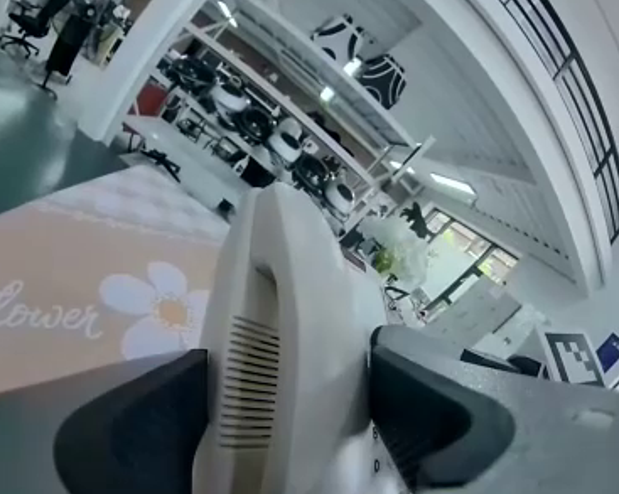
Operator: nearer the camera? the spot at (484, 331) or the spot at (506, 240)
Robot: spot at (484, 331)
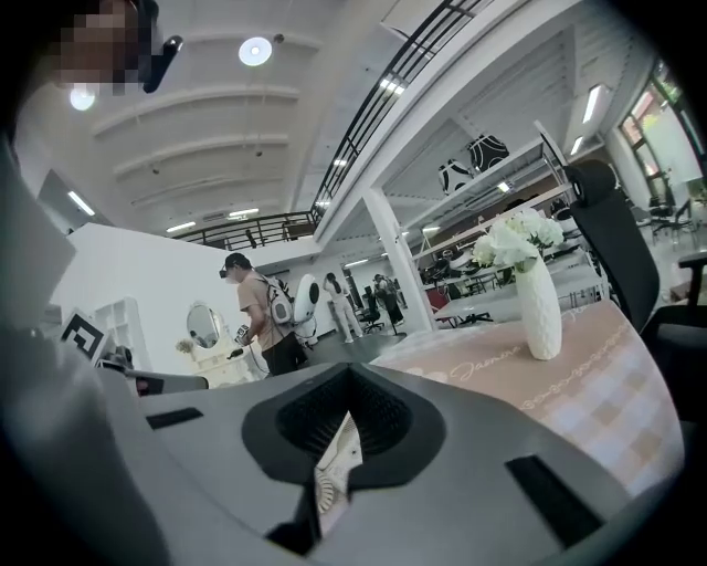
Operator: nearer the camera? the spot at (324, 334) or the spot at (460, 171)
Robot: spot at (460, 171)
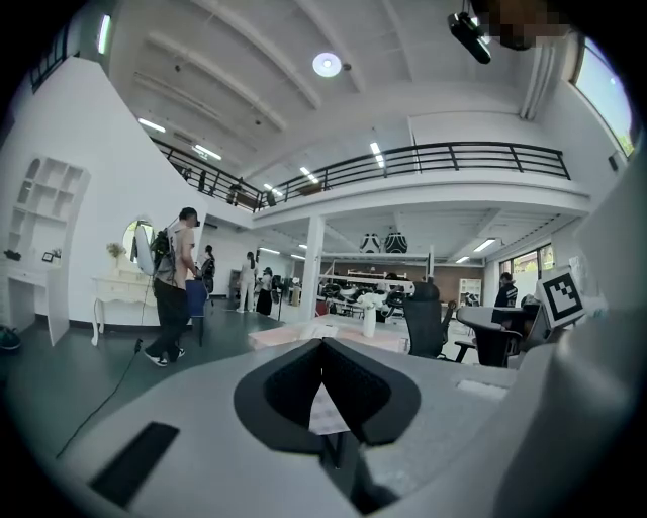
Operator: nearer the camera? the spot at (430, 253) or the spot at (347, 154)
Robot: spot at (430, 253)
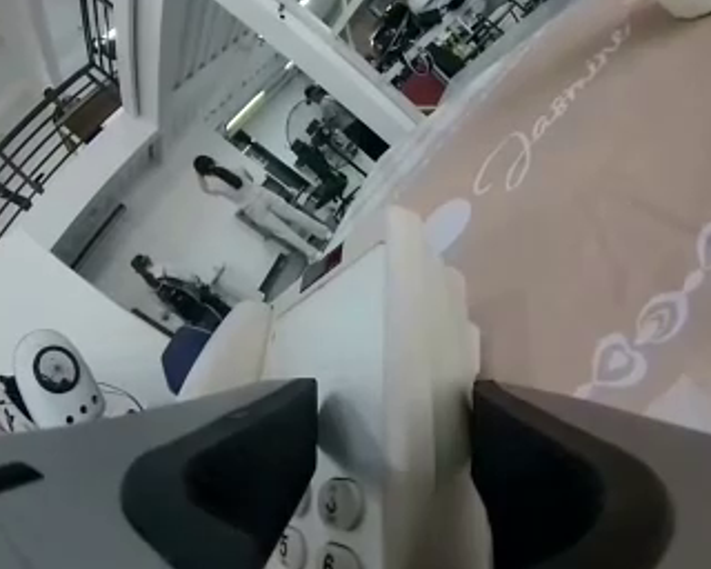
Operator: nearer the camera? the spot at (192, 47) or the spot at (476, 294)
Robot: spot at (476, 294)
